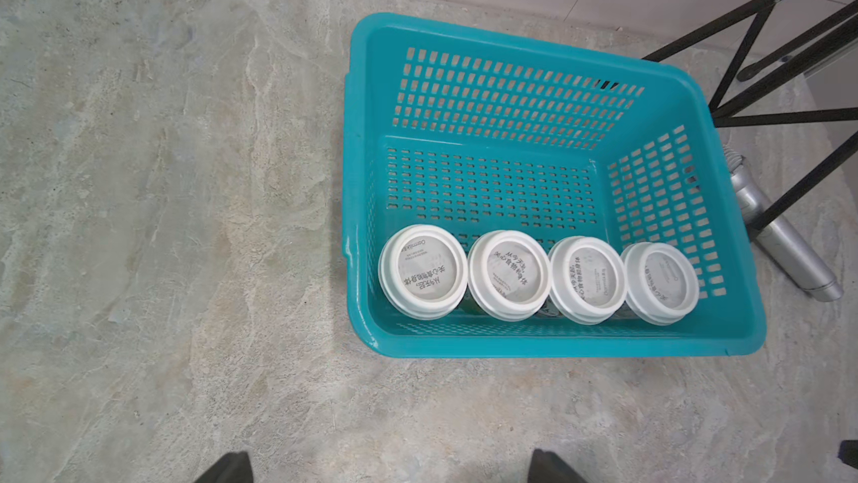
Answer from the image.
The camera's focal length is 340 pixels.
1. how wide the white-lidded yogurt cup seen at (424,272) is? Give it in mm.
69 mm or so.
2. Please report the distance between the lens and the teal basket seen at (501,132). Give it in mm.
Somewhere near 373 mm.
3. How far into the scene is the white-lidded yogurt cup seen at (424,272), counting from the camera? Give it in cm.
I'd say 26.5 cm.
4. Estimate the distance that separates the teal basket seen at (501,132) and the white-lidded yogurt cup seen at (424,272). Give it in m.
It comes to 0.204 m.
